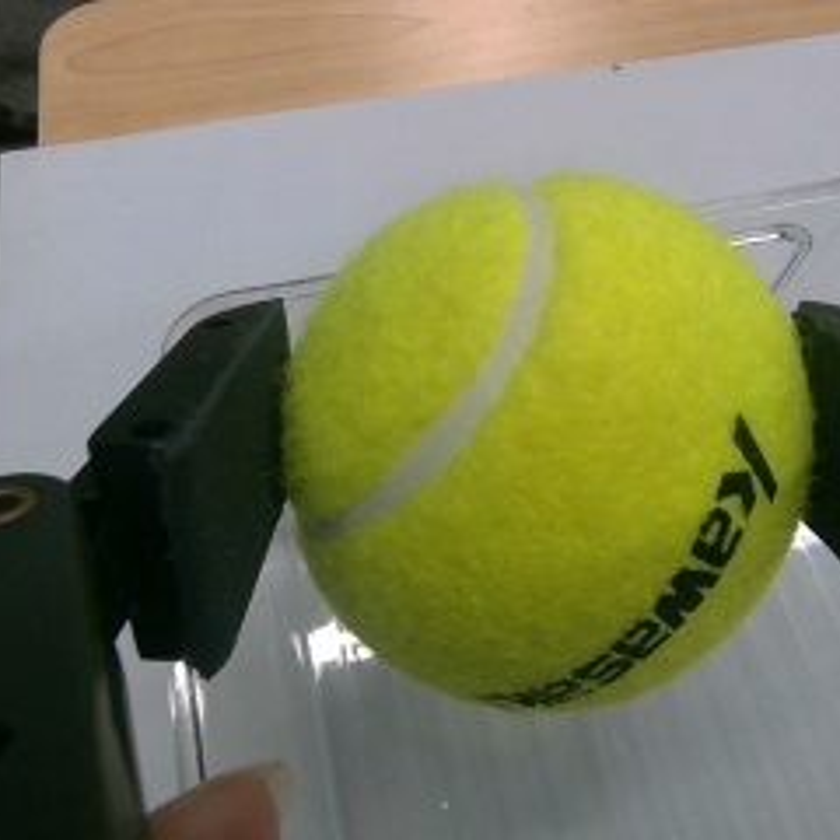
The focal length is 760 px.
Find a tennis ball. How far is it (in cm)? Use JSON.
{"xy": [547, 397], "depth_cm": 7.7}
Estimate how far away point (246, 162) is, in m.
0.241
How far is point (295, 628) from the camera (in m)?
0.162
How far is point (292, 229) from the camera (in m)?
0.230
